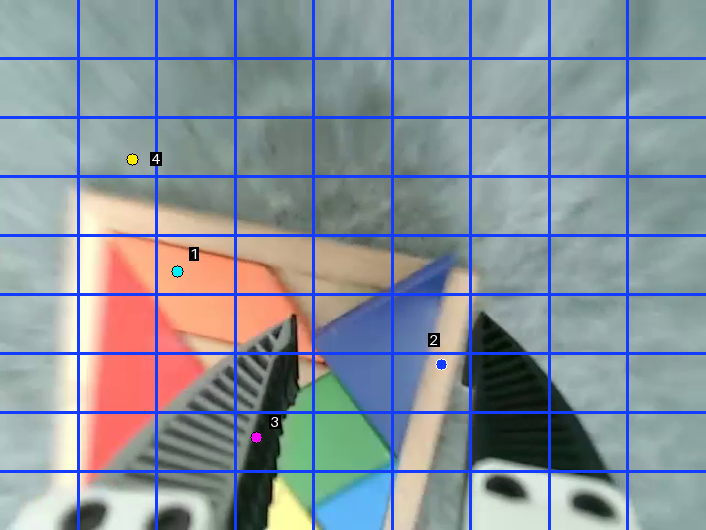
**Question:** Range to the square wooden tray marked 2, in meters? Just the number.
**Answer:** 0.148

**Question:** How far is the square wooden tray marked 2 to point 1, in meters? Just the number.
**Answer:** 0.085

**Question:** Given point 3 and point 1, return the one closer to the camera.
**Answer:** point 3

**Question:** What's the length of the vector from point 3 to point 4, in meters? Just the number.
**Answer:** 0.101

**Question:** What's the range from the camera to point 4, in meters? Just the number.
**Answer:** 0.154

